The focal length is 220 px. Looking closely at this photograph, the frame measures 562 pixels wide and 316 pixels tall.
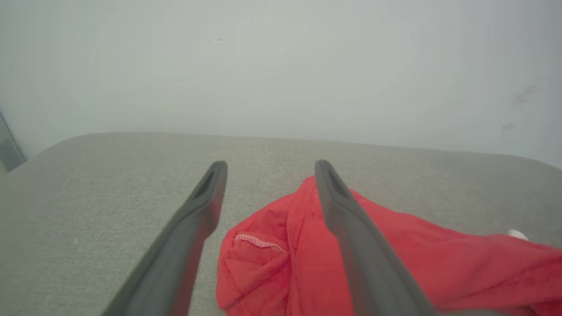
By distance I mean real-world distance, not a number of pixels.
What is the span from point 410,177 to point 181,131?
0.541 m

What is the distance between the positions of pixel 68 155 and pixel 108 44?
0.943ft

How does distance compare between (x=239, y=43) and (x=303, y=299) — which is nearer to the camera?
(x=303, y=299)

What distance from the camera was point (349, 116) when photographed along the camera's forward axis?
599 mm

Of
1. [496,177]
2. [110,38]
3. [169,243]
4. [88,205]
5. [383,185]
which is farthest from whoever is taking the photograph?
[110,38]

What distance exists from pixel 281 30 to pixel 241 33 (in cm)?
8.8

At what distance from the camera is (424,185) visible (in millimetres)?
340

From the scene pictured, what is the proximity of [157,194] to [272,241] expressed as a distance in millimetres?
162

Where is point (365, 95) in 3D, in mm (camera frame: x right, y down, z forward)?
(218, -162, 572)

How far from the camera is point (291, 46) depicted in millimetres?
501

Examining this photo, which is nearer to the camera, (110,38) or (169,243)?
(169,243)

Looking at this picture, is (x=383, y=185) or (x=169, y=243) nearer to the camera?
(x=169, y=243)

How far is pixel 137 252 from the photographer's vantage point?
0.677 ft

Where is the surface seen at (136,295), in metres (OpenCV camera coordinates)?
(-0.034, 0.033, 0.051)

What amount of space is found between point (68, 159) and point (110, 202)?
15.8 centimetres

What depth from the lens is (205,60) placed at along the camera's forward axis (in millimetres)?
505

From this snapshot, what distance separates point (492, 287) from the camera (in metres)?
0.162

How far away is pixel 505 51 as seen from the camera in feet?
1.734

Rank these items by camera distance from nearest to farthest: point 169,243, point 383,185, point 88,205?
point 169,243
point 88,205
point 383,185

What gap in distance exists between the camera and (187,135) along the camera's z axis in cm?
43.4

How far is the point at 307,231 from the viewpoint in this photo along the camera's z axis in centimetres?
21.4

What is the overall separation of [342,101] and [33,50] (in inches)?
29.56

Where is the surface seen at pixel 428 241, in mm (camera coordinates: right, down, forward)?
(137, 77, 206)
